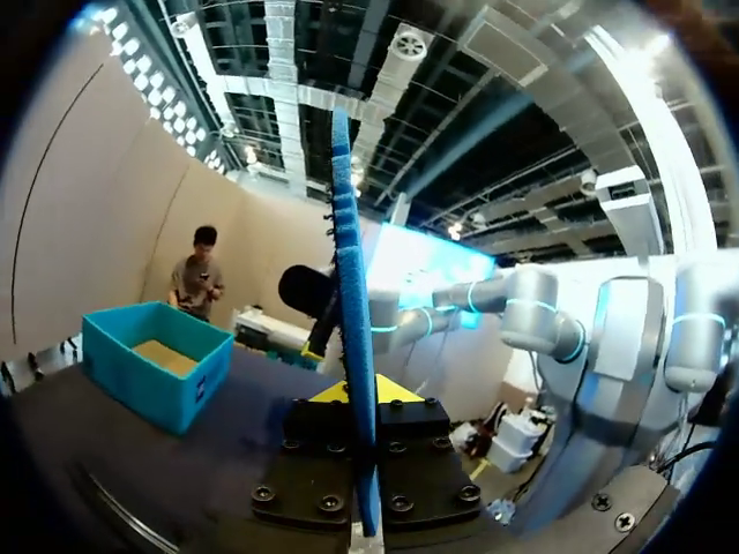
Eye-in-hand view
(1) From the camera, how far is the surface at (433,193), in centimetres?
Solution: Approx. 659.2 centimetres
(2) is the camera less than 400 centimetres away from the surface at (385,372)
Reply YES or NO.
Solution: YES
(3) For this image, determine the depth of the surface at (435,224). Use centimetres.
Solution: Approx. 747.1 centimetres
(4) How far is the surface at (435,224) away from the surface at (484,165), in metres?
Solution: Approx. 2.810 metres
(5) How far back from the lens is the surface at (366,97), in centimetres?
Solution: Approx. 388.8 centimetres
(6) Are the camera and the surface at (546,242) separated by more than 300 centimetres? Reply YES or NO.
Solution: YES
